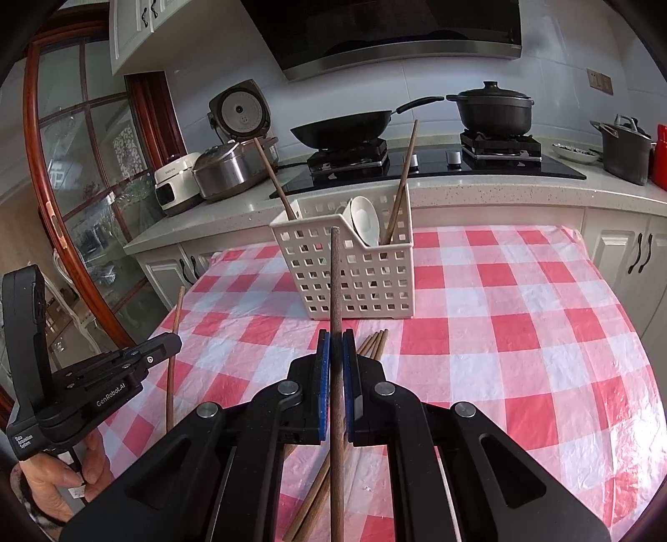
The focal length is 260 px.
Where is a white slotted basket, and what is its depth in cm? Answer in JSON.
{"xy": [376, 275], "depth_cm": 27.7}
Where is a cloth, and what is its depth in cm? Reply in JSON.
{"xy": [517, 328], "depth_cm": 24.3}
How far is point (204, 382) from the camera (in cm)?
29.0
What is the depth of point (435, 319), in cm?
29.5
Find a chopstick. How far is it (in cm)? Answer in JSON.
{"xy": [401, 185], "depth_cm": 27.8}
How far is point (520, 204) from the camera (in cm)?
39.3
